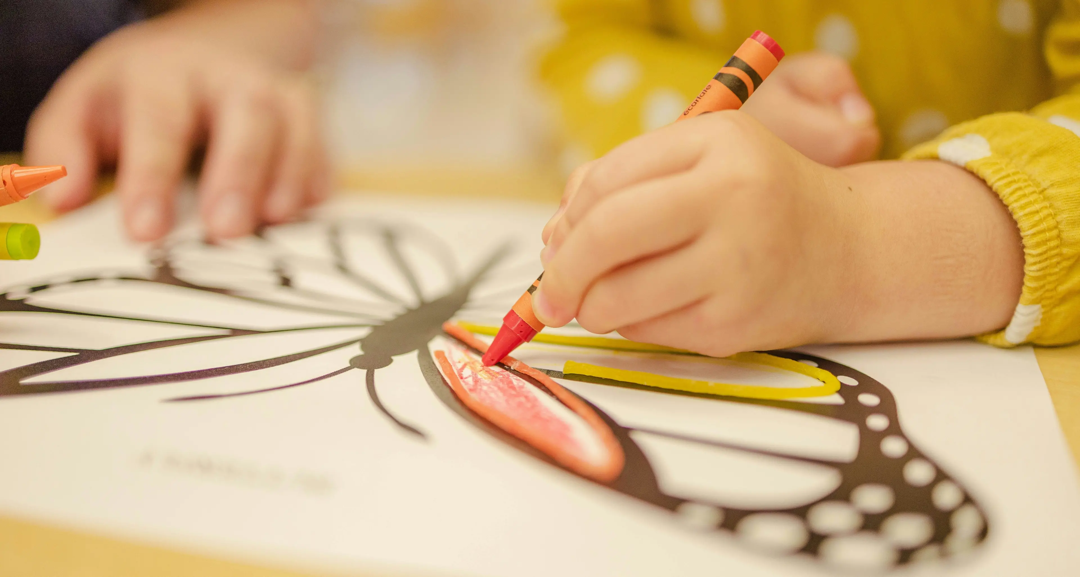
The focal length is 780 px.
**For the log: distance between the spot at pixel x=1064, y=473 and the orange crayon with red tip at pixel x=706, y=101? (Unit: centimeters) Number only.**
9

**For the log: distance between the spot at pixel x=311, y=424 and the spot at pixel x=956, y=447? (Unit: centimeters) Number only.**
12

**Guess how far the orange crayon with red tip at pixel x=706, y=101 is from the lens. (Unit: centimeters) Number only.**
16

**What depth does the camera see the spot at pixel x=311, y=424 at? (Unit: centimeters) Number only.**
14

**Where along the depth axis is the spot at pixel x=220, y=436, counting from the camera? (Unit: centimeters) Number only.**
14

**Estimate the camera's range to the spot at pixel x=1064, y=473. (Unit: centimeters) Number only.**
13

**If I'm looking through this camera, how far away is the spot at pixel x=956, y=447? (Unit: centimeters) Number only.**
14

